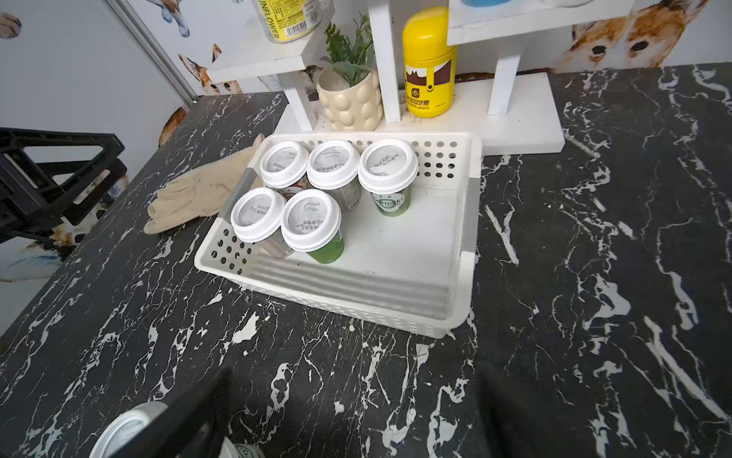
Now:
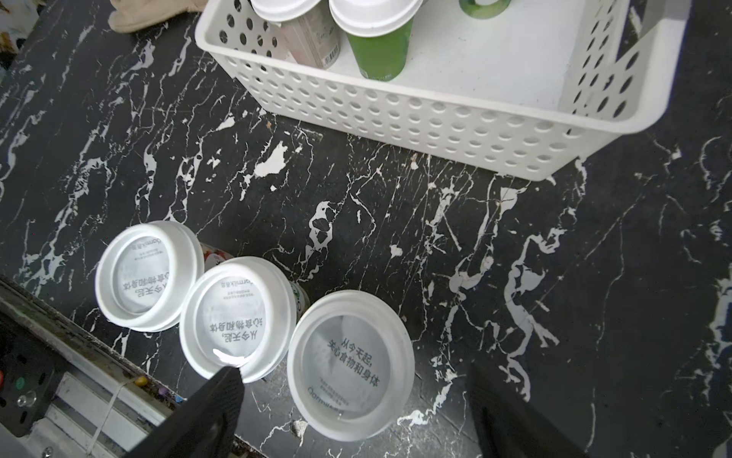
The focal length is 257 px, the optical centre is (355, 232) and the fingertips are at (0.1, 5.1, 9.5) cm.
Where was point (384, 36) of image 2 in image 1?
[318, 249]
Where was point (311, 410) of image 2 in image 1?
out of view
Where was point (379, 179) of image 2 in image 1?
[326, 341]
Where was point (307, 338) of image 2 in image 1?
out of view
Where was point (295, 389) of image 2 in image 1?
out of view
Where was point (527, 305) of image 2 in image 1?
[447, 456]
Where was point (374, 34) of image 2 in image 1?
[311, 250]
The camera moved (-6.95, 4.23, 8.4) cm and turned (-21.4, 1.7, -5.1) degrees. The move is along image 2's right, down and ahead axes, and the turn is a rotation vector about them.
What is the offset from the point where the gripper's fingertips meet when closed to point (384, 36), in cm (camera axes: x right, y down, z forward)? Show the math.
In image 1: (318, 249)
Lens distortion: small, but non-square pixels can throw off triangulation
Depth ≈ 19.2 cm
Right of the camera ≈ 2.2 cm
Down from the camera ≈ -13.6 cm
From the fingertips = (right, down, depth) - fingertips = (2.2, -13.6, 19.2) - (0.1, 5.1, 9.5) = (2.1, -18.7, 9.7) cm
Would closing now pinch that exact spot? no
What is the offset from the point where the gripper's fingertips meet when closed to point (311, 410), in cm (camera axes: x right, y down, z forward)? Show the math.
In image 1: out of view, so can't triangulate
Depth ≈ 13.2 cm
Right of the camera ≈ -2.2 cm
Down from the camera ≈ 8.5 cm
From the fingertips = (right, down, depth) - fingertips = (-2.2, 8.5, 13.2) - (0.1, 5.1, 9.5) = (-2.3, 3.4, 3.7) cm
Would closing now pinch that exact spot? no
